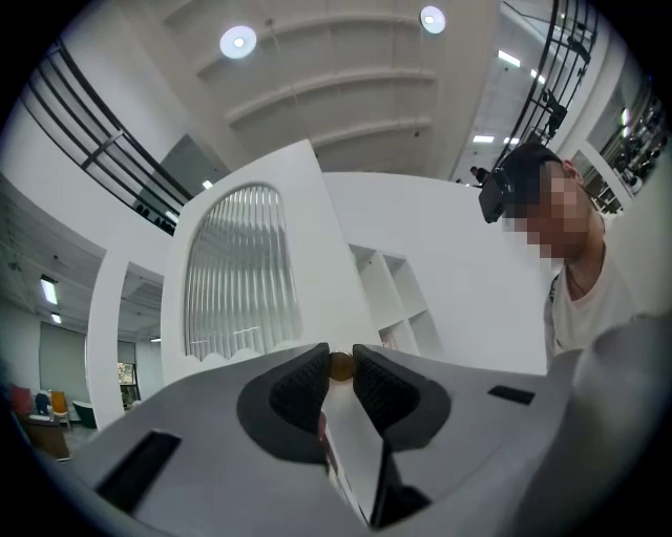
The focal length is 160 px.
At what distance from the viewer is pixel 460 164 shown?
3557mm

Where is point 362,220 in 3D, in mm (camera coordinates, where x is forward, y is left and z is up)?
(1198, -197, 355)

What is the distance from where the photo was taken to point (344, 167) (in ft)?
14.587

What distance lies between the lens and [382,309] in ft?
2.120

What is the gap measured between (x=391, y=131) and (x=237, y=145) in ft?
13.521

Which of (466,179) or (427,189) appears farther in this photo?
(466,179)

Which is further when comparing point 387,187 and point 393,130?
point 393,130

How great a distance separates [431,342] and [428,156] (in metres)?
6.029

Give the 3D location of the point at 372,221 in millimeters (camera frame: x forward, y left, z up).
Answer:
(1177, -266, 342)

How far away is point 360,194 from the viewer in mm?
1368

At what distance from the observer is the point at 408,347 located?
54.6cm

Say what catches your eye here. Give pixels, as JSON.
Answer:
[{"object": "ribbed glass panel", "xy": [236, 276]}]

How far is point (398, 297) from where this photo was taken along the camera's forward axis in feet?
2.036

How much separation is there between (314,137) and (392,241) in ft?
13.931

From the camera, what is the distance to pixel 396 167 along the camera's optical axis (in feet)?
15.619

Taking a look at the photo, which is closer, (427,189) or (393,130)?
(427,189)

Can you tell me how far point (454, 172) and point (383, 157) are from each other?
7.418 feet

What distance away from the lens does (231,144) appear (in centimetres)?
265.5
